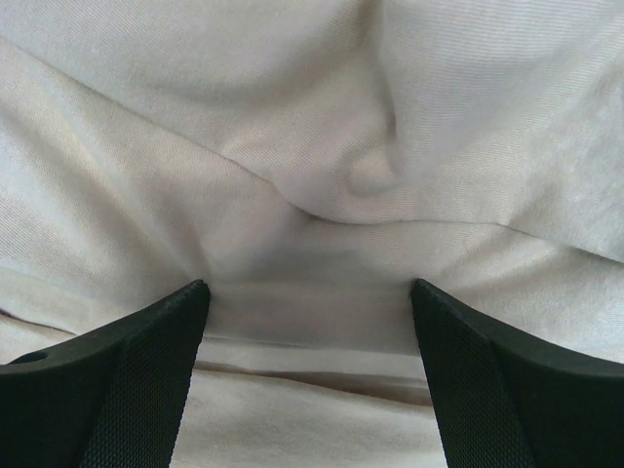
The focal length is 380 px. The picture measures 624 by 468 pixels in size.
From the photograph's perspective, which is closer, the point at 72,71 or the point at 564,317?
the point at 72,71

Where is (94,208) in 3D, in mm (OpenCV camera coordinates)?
(-80, -11, 140)

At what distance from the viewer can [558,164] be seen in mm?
128

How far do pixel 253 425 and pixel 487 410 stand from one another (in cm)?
13.6

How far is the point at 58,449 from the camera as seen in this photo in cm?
6.5

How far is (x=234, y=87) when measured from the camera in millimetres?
120

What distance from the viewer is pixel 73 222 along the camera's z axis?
0.466 ft

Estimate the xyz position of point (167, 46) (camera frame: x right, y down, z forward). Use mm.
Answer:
(-44, -58, 116)

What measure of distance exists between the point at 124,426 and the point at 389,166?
4.16 inches

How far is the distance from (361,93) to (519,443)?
3.94 inches

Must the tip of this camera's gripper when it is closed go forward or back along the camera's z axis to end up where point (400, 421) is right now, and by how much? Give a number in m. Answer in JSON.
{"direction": "forward", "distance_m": 0.030}

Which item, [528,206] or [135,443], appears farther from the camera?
[528,206]

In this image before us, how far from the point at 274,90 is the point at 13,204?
10.3cm

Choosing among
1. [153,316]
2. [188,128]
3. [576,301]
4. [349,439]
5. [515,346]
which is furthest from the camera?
[349,439]

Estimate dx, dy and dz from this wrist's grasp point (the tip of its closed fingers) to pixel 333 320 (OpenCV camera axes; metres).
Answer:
(0.010, 0.014, 0.007)

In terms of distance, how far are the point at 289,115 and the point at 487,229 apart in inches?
3.22

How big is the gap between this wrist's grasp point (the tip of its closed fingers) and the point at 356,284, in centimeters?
1.9

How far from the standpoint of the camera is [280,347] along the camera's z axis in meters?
0.166

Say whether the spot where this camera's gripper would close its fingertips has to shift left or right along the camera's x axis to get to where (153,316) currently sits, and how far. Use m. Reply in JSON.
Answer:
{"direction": "left", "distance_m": 0.041}

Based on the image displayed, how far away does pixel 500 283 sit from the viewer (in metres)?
0.149

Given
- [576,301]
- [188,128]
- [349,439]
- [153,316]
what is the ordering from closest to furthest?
[153,316] < [188,128] < [576,301] < [349,439]

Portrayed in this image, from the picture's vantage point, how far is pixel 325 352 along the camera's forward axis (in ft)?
0.546

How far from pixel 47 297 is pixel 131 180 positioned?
69 mm

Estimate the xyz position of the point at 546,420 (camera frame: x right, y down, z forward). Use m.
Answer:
(0.039, 0.030, 0.062)

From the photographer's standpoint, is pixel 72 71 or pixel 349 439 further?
pixel 349 439

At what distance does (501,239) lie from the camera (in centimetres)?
14.1

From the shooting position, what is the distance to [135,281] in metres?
0.153
